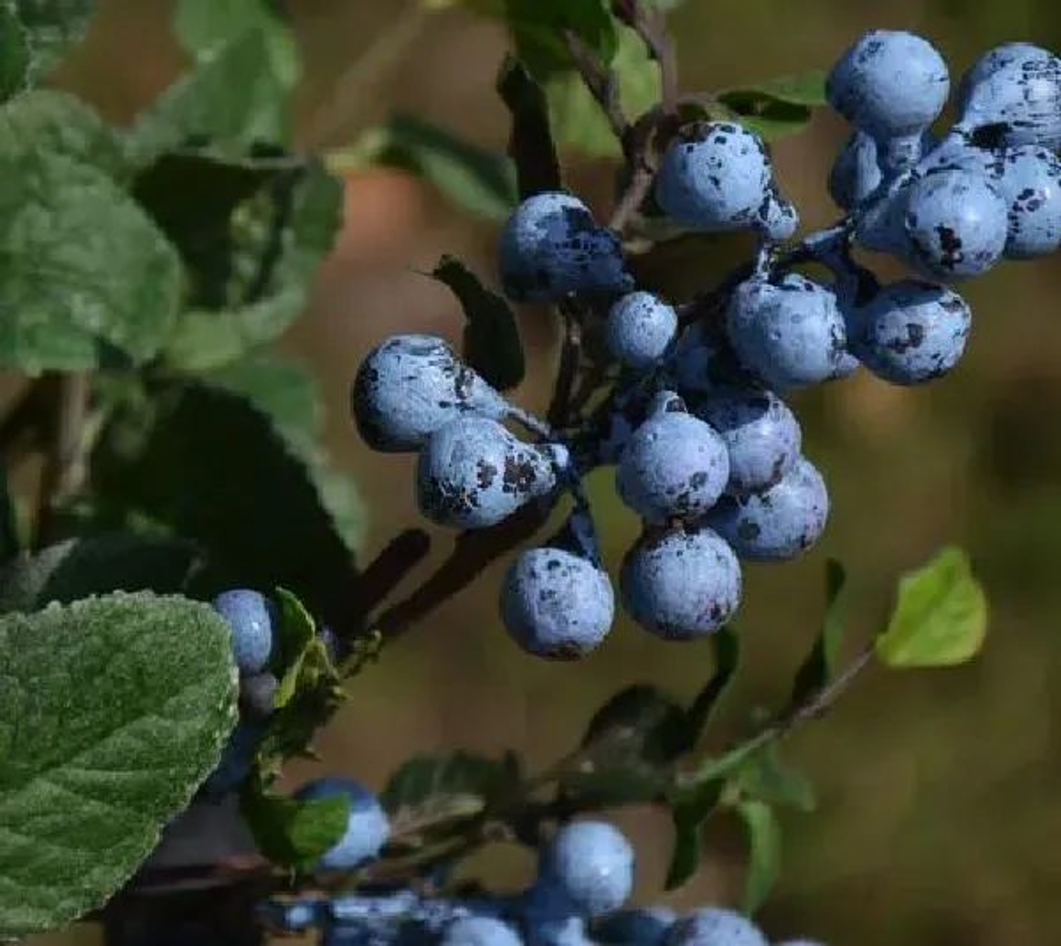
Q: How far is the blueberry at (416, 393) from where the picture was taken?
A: It's about 25.2cm away.
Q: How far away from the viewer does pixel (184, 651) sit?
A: That's 25.8cm.
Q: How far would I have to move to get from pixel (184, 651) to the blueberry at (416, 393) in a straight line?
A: I'd say 3.3cm.
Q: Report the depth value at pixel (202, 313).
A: 37.2cm.
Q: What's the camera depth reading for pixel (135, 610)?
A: 25.7cm from the camera.
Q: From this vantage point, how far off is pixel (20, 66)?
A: Estimated at 29.8cm.
